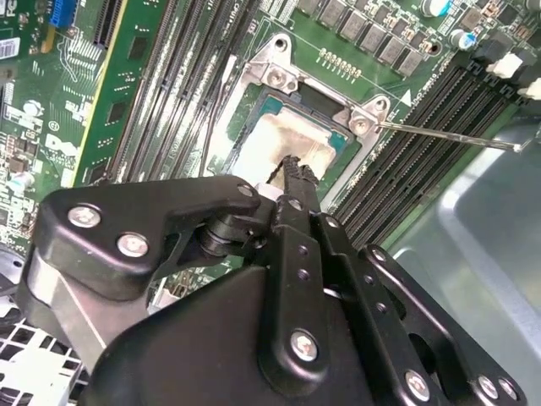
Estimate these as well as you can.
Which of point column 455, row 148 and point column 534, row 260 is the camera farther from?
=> Point column 455, row 148 is further.
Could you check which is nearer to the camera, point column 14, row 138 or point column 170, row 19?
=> Closer: point column 170, row 19
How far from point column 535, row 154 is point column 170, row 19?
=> About 6.9 in apart.
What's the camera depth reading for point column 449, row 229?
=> Point column 449, row 229 sits about 7.0 in away.
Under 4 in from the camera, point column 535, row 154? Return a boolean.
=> false
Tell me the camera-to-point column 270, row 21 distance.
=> Roughly 5.6 in from the viewpoint.
